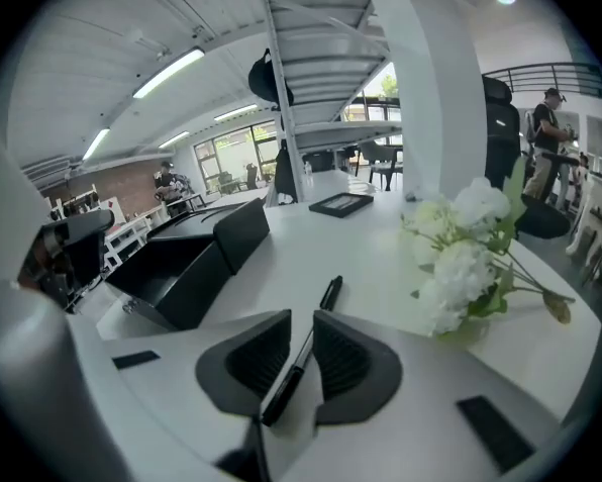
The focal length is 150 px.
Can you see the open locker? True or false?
false
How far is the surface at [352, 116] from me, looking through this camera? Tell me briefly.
Along the camera's viewing axis, the surface at [352, 116] is 3.905 metres out.
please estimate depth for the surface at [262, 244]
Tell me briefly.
Looking through the camera, the surface at [262, 244] is about 0.291 metres away.
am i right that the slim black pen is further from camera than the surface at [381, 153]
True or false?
false
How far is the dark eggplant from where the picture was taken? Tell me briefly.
I can't see the dark eggplant here.
